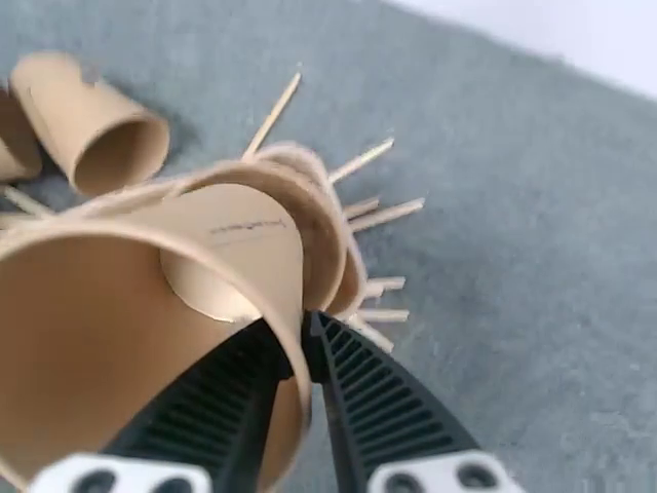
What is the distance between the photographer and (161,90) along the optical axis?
0.364 metres

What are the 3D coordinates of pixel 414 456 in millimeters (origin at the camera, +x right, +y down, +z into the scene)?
(13, 37, 82)

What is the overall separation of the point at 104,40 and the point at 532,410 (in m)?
0.439

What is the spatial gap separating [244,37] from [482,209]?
0.815 feet

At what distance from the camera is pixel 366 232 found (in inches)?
14.36

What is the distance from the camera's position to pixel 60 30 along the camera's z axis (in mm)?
363

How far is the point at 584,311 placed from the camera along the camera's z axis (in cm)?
38.5

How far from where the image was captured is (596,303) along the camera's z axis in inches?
15.32

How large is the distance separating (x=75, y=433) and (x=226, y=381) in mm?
57

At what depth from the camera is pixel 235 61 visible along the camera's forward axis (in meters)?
0.385

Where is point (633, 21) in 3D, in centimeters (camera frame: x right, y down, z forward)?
(25.5, -19.6, 40.0)

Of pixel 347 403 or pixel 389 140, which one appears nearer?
pixel 347 403

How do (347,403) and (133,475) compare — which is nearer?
(133,475)

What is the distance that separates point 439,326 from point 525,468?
11.8cm

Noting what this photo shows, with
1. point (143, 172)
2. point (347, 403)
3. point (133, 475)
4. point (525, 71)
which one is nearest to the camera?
point (133, 475)

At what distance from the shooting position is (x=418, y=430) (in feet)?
0.290

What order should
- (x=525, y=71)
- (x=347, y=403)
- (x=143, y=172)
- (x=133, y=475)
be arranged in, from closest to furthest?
(x=133, y=475) → (x=347, y=403) → (x=143, y=172) → (x=525, y=71)

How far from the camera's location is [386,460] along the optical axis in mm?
82

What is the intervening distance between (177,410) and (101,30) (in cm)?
38.0

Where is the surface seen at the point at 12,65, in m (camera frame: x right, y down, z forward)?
(-0.246, -0.137, 0.347)

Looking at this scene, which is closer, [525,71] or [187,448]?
[187,448]

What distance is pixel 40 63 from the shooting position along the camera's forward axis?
303 mm

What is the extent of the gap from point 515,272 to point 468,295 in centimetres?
4.8
